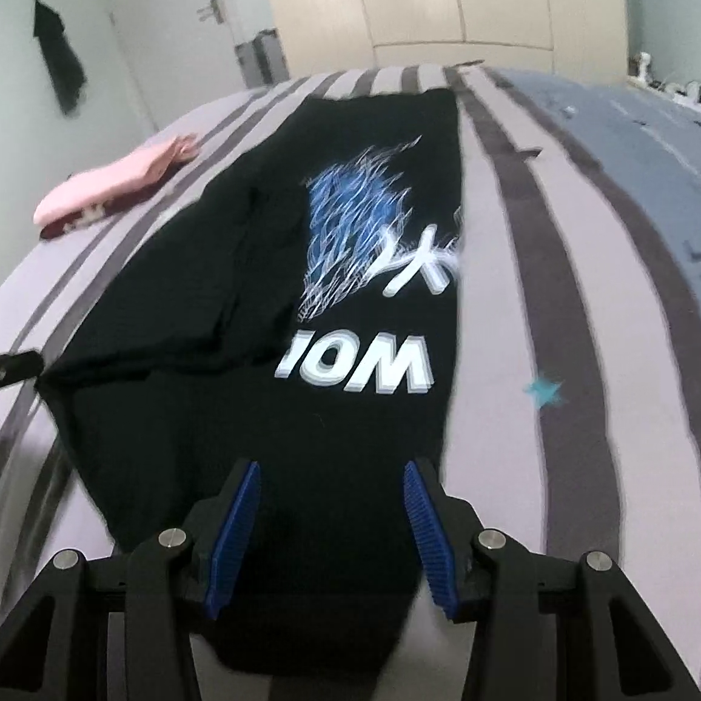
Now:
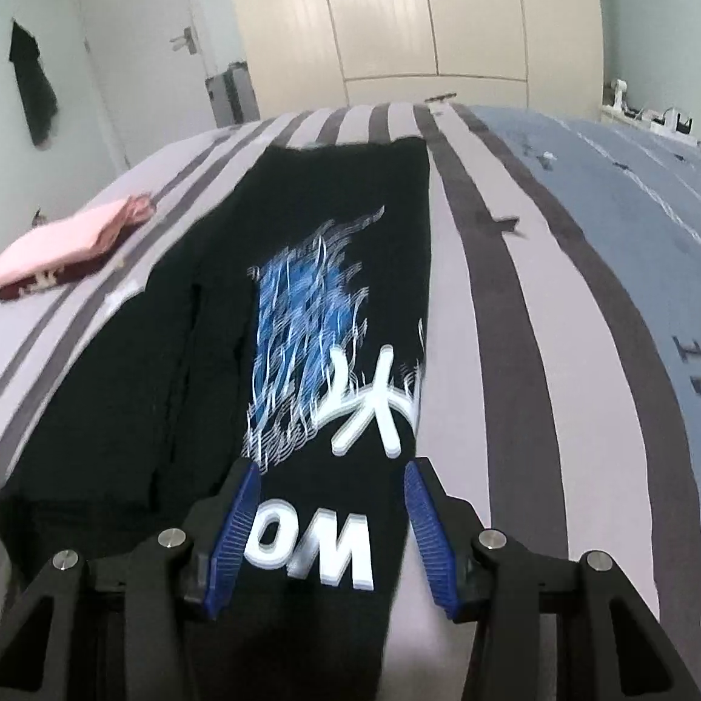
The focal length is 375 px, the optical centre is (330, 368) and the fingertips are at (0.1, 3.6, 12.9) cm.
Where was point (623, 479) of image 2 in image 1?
[647, 337]
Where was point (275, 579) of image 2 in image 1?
[331, 401]
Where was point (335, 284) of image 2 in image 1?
[380, 186]
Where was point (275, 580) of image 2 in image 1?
[331, 403]
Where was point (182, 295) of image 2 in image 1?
[238, 201]
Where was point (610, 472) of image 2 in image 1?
[636, 328]
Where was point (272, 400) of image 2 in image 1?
[329, 263]
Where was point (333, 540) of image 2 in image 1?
[389, 357]
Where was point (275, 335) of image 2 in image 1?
[328, 221]
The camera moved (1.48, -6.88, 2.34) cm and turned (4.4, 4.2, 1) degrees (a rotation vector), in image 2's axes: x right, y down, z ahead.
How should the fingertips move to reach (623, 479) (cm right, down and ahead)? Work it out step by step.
In image 1: (647, 337)
Lens distortion: too large to triangulate
Estimated depth: about 14.9 cm
Right of the camera: about 15.7 cm
Down from the camera: about 6.0 cm
Offset = (right, down, depth) - fingertips = (15.7, 6.0, 14.9) - (0.1, 3.6, 12.9) = (15.6, 2.4, 2.0) cm
Between the fingers? no
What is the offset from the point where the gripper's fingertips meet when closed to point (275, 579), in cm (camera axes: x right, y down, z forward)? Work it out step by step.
In image 1: (331, 401)
Lens distortion: too large to triangulate
Estimated depth: about 14.8 cm
Right of the camera: about -2.5 cm
Down from the camera: about 9.5 cm
Offset = (right, down, depth) - fingertips = (-2.5, 9.5, 14.8) - (0.1, 3.6, 12.9) = (-2.6, 5.9, 1.9) cm
Between the fingers? no
